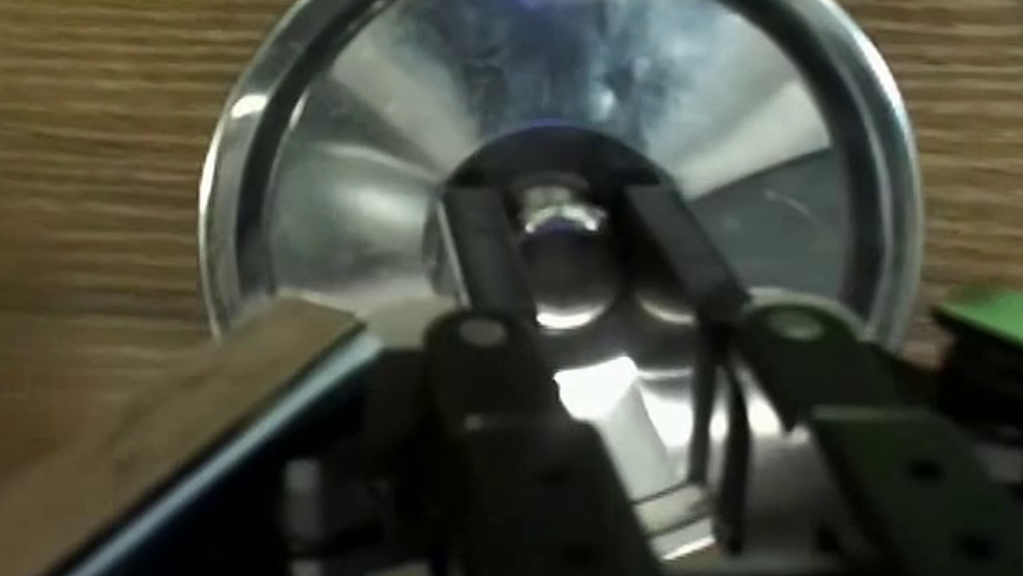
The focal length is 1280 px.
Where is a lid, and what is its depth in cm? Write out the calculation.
Pixel: (568, 6)
Edge pixels: (227, 105), (907, 121)
Size in pixels = √((907 - 227)² + (121 - 105)²) = 680 px
Actual size ≈ 9.5 cm
Depth = focal length · actual size / size in pixels = 1280 · 9.5 / 680 = 17.9 cm
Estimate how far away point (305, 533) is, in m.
0.11
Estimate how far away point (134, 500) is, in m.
0.10
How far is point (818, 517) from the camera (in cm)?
10.1
